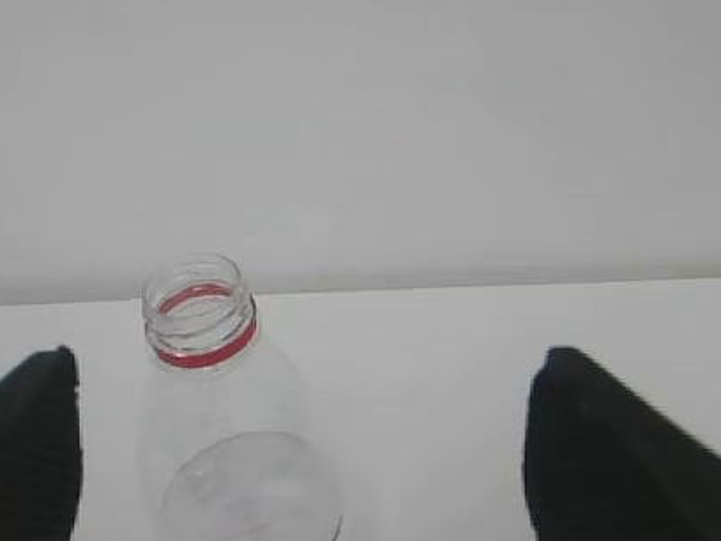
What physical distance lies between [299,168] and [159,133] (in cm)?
8.5

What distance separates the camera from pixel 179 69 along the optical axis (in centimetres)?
46.8

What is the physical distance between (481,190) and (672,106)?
4.47 inches

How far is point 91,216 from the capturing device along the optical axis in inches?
21.31

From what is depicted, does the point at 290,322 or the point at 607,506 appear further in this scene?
the point at 290,322

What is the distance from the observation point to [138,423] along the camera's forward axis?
1.591 feet

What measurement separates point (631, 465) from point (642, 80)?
421 millimetres

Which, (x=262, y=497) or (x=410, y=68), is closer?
(x=262, y=497)

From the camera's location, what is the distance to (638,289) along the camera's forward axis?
1.748 ft

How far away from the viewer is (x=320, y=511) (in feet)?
0.95

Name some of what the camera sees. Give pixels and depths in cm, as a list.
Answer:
- bottle [246,513]: 27.3 cm

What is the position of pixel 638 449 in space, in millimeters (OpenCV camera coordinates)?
(27, 17, 89)

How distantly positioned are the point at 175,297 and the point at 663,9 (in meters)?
0.31

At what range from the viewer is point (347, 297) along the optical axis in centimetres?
54.8

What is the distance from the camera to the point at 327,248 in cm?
55.5

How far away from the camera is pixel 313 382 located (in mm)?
497

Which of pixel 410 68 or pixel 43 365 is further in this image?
pixel 410 68

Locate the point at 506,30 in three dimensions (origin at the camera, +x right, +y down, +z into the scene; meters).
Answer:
(0.076, -0.125, 0.451)
